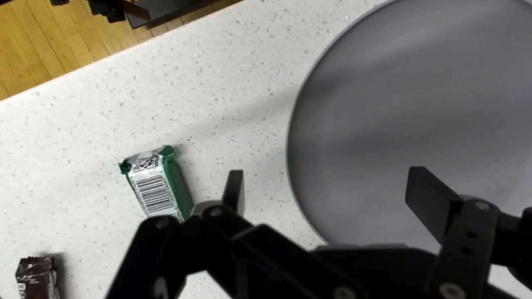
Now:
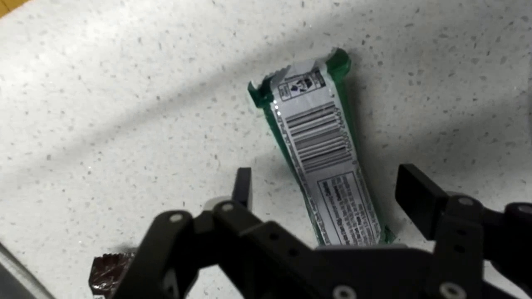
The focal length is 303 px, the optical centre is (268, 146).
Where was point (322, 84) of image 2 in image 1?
[156, 165]
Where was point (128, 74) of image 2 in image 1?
[52, 147]
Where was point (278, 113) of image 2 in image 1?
[132, 179]
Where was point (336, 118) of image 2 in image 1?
[163, 184]
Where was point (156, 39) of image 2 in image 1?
[69, 129]
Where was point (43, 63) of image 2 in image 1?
out of view
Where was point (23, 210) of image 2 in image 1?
out of view
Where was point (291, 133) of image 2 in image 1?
[140, 190]
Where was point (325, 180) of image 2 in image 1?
hidden
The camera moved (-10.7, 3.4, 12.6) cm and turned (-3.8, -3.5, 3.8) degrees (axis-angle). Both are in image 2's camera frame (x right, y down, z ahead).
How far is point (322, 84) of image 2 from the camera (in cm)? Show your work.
Same point in image 1: (156, 165)
Lens distortion: small
Without the rotation = (156, 165) rotated by (3.8, 3.5, -3.8) degrees = (178, 151)
Shift in x = 178 − 322 = -144 px
Pixels from centre = 178 − 268 = -90 px
Depth = (focal length × move right − pixels from centre × move ahead) / shift = (303 × (-10.7) − (-90) × 12.6) / (-144) = (-3242.1 − (-1134)) / (-144) = -2108.1 / (-144) = 14.6 cm
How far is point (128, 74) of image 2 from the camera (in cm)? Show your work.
Same point in image 1: (52, 147)
Lens distortion: small
Without the rotation = (52, 147) rotated by (3.8, 3.5, -3.8) degrees = (79, 140)
Shift in y = 140 − 74 = 66 px
Pixels from centre = 140 − 146 = -6 px
Depth = (focal length × move down − pixels from centre × move ahead) / shift = (303 × 3.4 − (-6) × 12.6) / 66 = (1030.2 − (-75.6)) / 66 = 1105.8 / 66 = 16.8 cm
